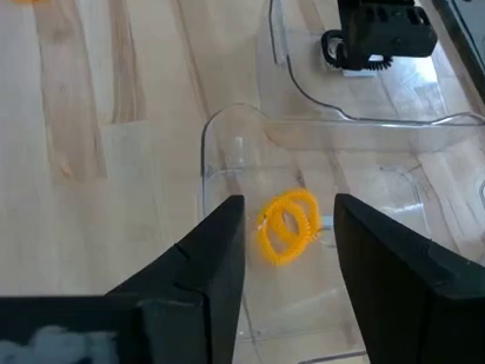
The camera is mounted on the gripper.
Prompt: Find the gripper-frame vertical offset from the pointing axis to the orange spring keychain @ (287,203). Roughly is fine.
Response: 11 centimetres down

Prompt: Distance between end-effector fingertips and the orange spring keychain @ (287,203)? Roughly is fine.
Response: ~23 centimetres

